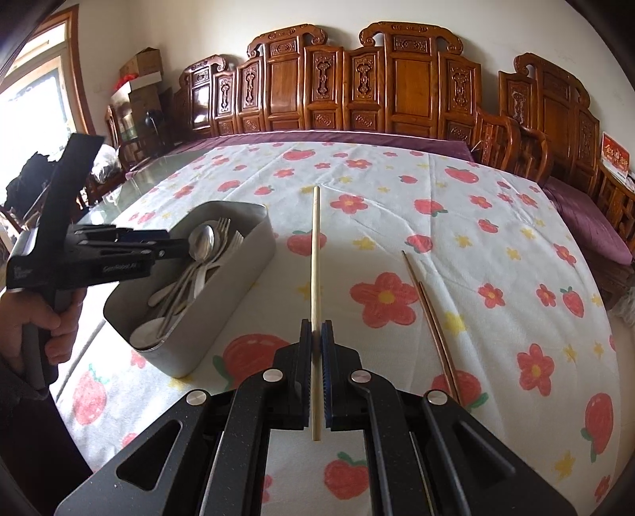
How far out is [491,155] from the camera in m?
0.65

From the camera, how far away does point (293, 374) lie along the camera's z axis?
84mm

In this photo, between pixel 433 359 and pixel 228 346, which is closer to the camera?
pixel 433 359

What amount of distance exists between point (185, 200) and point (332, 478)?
0.53 metres

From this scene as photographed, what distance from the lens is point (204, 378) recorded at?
188 mm

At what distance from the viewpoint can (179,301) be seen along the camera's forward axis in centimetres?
24.8

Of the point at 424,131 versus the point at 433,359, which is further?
the point at 424,131

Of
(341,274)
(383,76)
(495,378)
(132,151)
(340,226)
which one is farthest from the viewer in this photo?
(132,151)

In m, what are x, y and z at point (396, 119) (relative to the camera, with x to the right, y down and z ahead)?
(0.398, -0.733, 1.003)

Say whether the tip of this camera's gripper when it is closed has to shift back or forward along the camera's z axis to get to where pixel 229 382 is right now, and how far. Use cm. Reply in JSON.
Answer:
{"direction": "forward", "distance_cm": 5.6}

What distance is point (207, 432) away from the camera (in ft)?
0.20

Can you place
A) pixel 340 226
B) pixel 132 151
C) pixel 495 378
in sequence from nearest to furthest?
pixel 495 378 < pixel 340 226 < pixel 132 151

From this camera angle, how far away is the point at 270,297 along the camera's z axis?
0.25 metres

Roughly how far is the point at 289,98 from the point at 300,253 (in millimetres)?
1276

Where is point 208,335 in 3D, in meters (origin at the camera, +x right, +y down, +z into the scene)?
(-0.100, 0.063, 0.206)

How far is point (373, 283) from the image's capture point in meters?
0.25

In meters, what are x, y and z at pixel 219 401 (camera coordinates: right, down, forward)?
(-0.034, 0.047, 0.072)

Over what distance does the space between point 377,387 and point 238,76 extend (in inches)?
68.85

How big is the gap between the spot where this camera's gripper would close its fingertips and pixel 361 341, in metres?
0.09

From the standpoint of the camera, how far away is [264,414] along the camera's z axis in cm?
6.4

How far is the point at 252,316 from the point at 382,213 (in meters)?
0.23

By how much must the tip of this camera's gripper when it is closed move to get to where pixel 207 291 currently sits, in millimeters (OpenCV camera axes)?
(-94, -16, 66)

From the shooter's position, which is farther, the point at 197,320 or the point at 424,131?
the point at 424,131

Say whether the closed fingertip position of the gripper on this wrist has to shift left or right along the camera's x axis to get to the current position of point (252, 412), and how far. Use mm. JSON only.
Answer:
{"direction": "left", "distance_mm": 20}

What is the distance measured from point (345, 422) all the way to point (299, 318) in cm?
16.3

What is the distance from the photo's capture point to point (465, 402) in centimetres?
14.9

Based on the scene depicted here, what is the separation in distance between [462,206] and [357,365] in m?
0.36
